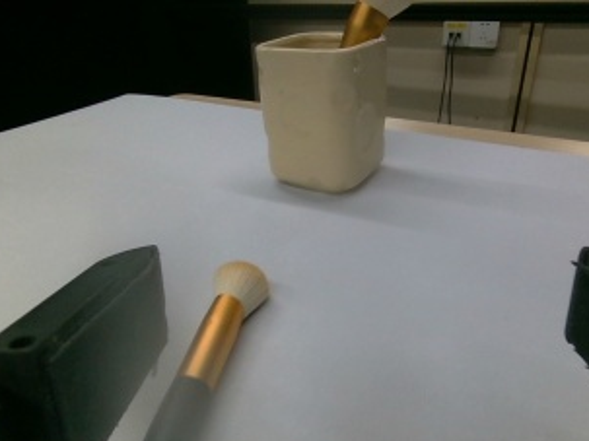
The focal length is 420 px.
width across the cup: 0.095 m
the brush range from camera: 0.188 m
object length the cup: 0.134 m
